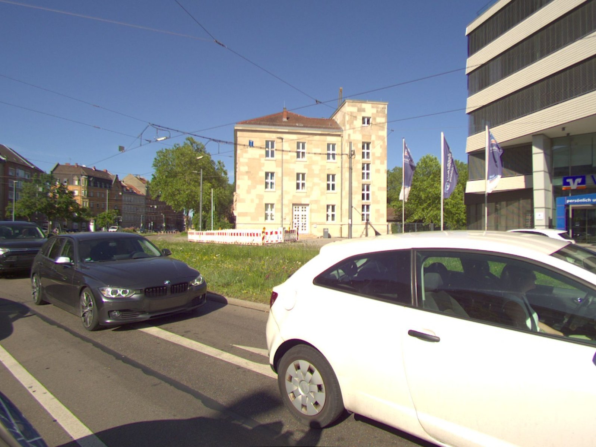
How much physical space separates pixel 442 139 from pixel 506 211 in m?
15.2

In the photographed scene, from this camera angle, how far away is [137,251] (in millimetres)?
7623

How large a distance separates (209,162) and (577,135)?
54.9 m

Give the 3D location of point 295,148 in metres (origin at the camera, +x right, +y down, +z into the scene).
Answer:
(-0.32, -8.34, 42.74)

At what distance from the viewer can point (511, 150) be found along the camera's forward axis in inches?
1252

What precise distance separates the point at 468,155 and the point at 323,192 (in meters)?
15.8

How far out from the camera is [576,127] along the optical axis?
86.8ft

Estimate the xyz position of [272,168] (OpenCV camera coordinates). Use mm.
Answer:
(-2863, -6084, 42237)

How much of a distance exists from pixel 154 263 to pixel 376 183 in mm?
38608

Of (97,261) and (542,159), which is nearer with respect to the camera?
(97,261)

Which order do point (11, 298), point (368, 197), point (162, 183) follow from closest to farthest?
point (11, 298), point (368, 197), point (162, 183)

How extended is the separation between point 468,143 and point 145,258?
34720 millimetres

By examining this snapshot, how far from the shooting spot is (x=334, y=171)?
43.5 metres

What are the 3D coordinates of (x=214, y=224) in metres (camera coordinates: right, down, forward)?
(-11.38, 0.15, 50.30)

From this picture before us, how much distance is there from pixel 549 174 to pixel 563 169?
1.00 m

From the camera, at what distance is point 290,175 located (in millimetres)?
42598

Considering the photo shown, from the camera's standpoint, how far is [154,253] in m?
7.04

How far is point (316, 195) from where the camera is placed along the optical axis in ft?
141

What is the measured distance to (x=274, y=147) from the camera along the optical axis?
4238 centimetres

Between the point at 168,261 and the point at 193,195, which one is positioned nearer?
the point at 168,261

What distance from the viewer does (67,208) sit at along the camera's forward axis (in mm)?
74425

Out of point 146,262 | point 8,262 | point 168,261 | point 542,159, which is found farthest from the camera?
point 542,159

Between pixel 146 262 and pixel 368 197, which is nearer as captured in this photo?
pixel 146 262
